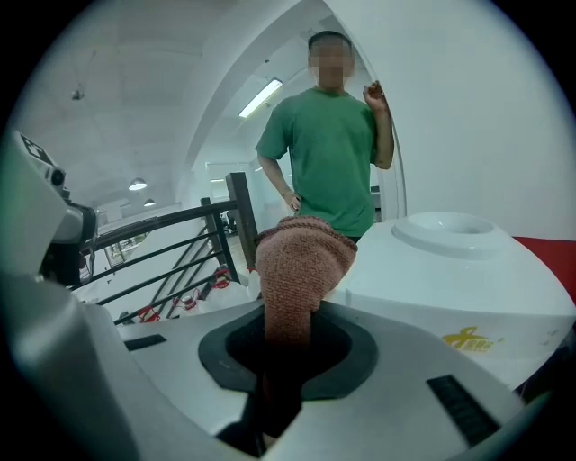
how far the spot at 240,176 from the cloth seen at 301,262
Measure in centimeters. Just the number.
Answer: 134
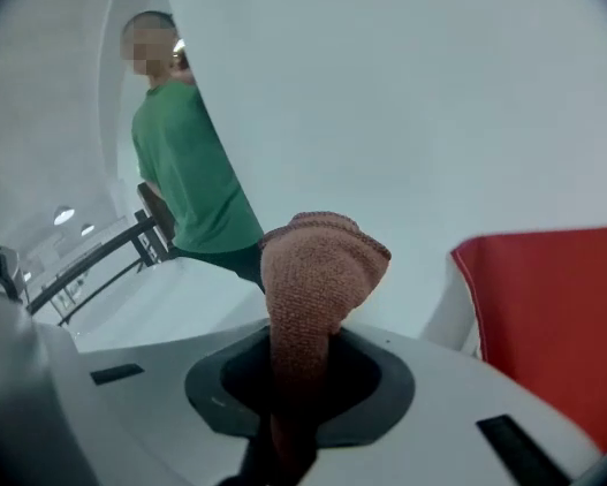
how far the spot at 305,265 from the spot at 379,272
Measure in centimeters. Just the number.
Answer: 5
